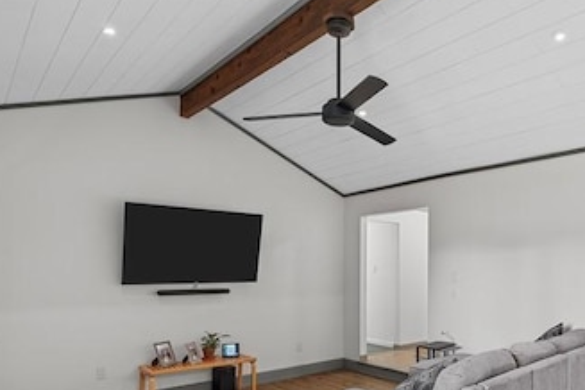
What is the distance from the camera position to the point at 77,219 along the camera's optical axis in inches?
207

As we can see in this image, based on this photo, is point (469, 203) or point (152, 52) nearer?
point (152, 52)

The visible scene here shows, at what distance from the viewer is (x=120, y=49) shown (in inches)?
164

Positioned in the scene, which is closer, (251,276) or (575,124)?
(575,124)

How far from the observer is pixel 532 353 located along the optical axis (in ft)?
9.94

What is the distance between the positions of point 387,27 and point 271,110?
205 cm

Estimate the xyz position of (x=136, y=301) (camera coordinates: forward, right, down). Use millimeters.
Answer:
(5442, -1572, 1152)

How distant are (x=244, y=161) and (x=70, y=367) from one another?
9.40 feet

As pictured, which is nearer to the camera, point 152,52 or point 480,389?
point 480,389

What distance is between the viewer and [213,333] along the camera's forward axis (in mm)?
5781

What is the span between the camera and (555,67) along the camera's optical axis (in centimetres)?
341

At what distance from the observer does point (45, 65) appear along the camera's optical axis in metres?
4.23

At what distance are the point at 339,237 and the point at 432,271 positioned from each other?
1.68 meters

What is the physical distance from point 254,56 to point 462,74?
1667mm

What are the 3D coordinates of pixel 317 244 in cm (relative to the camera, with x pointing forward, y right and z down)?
(679, 38, 70)

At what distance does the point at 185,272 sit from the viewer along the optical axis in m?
5.61

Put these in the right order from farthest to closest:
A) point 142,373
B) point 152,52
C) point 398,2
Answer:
point 142,373
point 152,52
point 398,2

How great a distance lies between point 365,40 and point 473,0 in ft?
3.11

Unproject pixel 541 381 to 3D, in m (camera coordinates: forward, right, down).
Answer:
(2.82, 1.61, 1.21)

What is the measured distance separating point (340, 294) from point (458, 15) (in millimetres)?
4457

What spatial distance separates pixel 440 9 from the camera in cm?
336

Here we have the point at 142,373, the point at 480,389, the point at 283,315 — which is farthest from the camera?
the point at 283,315

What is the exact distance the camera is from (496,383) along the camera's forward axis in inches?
98.0
